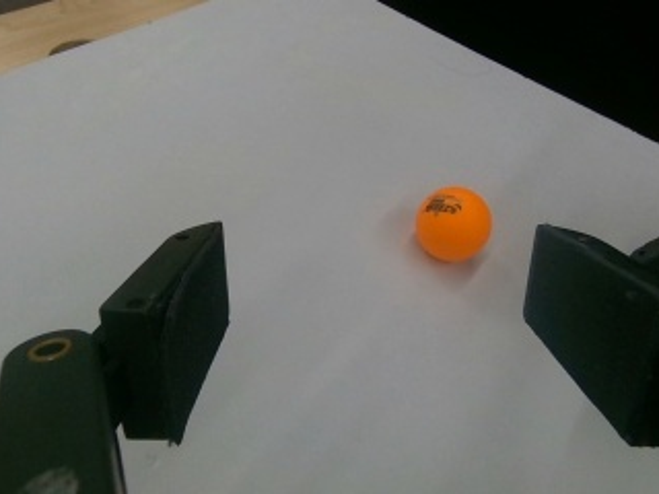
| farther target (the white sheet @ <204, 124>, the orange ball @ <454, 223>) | white sheet |
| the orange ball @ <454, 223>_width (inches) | 1.5 |
